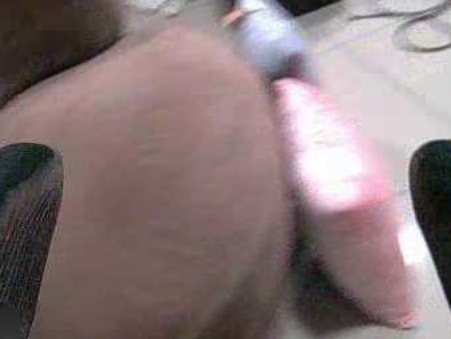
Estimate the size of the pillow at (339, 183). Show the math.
Actual span ≈ 38.3 cm
Opposite edges: (314, 87), (376, 320)
Span in the image = sqrt((376 - 314)^2 + (320 - 87)^2) = 241 px
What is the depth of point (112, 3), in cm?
106.9
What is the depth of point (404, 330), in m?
0.862
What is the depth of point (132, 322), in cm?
60.3
